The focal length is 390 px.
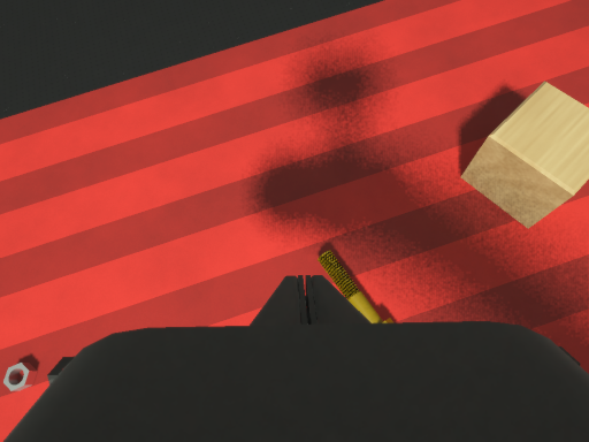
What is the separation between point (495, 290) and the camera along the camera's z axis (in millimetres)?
218

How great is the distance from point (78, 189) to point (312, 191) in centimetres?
15.8

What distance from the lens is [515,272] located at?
0.221 meters

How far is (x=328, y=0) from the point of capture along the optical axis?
128.2 cm

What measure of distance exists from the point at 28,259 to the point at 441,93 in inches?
11.55

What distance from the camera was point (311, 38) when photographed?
297 mm

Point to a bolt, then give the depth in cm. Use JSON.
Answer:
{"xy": [349, 288], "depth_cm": 21.4}

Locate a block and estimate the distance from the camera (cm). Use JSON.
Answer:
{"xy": [534, 157], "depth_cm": 19.3}

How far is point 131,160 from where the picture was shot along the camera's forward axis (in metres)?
0.269

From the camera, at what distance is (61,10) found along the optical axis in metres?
1.364

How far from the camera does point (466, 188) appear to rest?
0.242 metres

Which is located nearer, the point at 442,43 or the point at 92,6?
the point at 442,43

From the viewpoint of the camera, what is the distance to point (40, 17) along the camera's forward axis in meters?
1.359

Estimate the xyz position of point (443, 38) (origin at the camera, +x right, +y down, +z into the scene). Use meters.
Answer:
(0.110, -0.134, 0.287)

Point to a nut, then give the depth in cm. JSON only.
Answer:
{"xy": [14, 374], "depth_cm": 21.8}

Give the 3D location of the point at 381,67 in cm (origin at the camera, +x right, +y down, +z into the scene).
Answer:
(6.3, -11.1, 28.1)

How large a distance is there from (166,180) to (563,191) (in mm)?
228

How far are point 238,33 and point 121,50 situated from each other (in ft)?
1.274

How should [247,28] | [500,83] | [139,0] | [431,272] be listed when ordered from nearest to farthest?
[431,272] → [500,83] → [247,28] → [139,0]

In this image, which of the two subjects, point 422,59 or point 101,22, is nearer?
point 422,59
